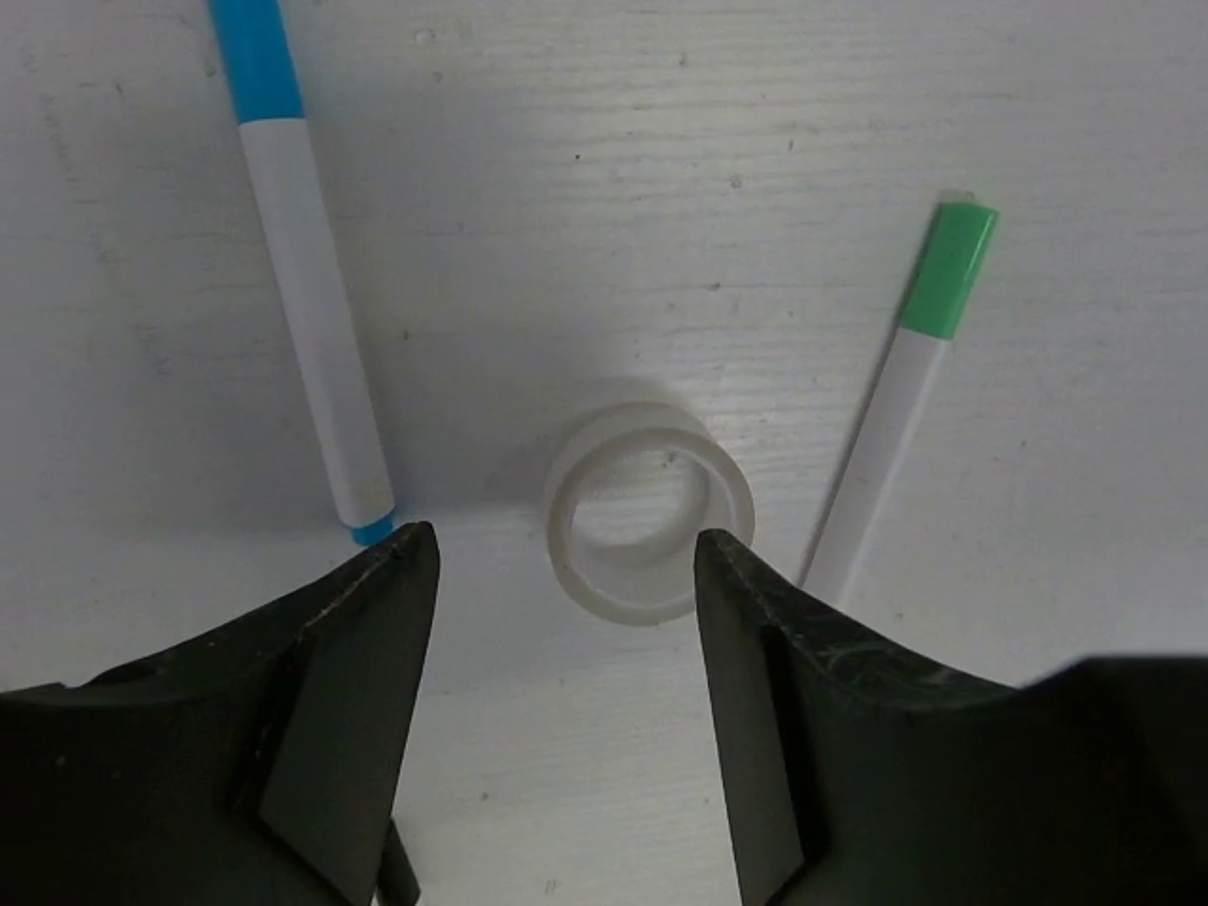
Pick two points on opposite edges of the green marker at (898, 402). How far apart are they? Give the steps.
True size ≈ 1.2 cm
Endpoints: (872, 393), (922, 411)
Size in pixels = √((922 - 872)² + (411 - 393)²) = 53 px
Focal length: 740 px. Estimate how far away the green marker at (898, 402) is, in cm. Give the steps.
Depth = focal length · true size / size in pixels = 740 · 1.2 / 53 = 16.8 cm
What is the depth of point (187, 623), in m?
0.184
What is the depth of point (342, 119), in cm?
14.9
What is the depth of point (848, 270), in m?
0.175
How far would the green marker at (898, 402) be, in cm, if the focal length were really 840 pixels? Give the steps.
Depth = focal length · true size / size in pixels = 840 · 1.2 / 53 = 19.0 cm
